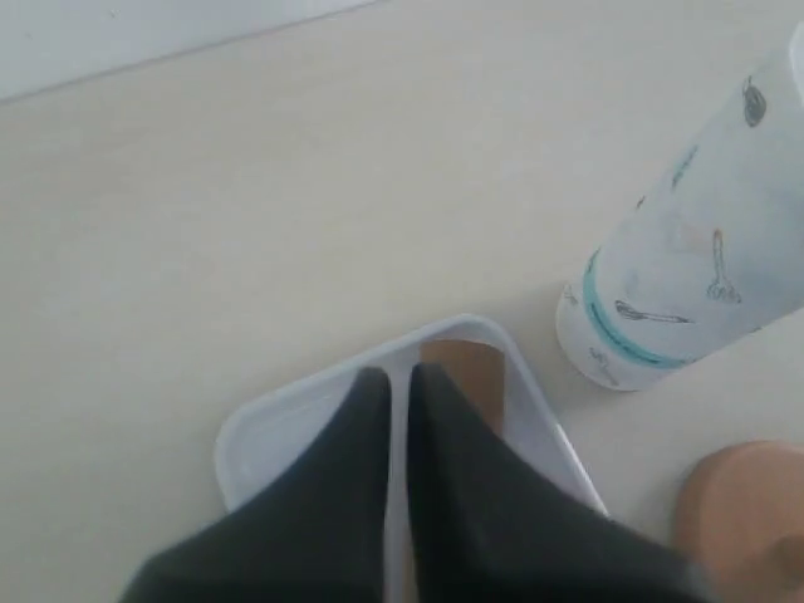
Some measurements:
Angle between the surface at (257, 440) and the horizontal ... 7°
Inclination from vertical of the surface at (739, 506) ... 87°
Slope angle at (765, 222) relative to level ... 88°
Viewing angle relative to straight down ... 20°
